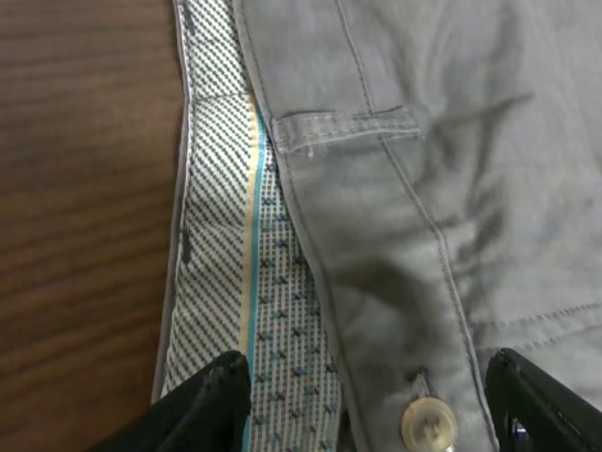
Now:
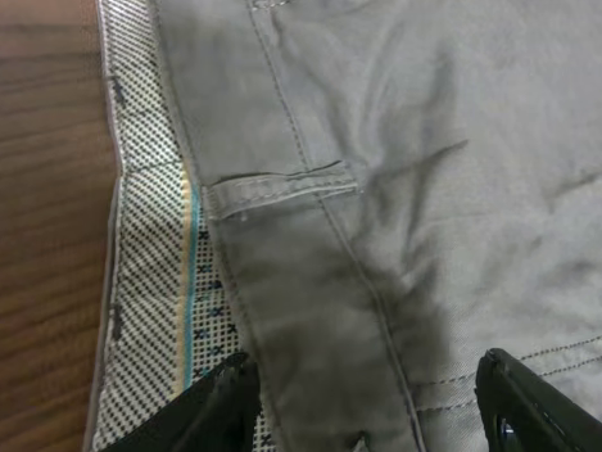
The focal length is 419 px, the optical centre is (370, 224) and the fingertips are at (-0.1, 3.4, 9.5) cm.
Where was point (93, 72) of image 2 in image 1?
out of view
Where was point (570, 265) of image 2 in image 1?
out of view
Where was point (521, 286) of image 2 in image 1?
[577, 242]
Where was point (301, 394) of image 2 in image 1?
[366, 327]
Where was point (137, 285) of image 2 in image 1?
[205, 212]
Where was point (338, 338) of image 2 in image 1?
[404, 276]
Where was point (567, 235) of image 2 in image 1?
out of view
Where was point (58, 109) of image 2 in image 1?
[127, 32]
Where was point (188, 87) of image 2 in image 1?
[259, 18]
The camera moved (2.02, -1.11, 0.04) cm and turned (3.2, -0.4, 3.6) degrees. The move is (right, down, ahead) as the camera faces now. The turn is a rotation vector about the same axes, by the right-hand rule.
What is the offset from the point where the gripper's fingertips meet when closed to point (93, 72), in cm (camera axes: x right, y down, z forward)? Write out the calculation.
In image 1: out of view, so can't triangulate
Depth ≈ 13.3 cm
Right of the camera = (x - centre x) × depth / focal length = (93 - 370) × 13.3 / 419 = -8.8 cm
Down from the camera = (y - centre y) × depth / focal length = (72 - 224) × 13.3 / 419 = -4.8 cm
Offset = (right, down, depth) - fingertips = (-8.8, -4.8, 13.3) - (-0.1, 3.4, 9.5) = (-8.7, -8.2, 3.8) cm
Between the fingers? no
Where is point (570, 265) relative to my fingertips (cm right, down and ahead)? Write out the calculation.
In image 1: out of view, so can't triangulate
Depth ≈ 15.4 cm
Right of the camera = (x - centre x) × depth / focal length = (570 - 370) × 15.4 / 419 = 7.4 cm
Down from the camera = (y - centre y) × depth / focal length = (265 - 224) × 15.4 / 419 = 1.5 cm
Offset = (right, down, depth) - fingertips = (7.4, 1.5, 15.4) - (-0.1, 3.4, 9.5) = (7.5, -1.9, 5.9) cm
Between the fingers? no
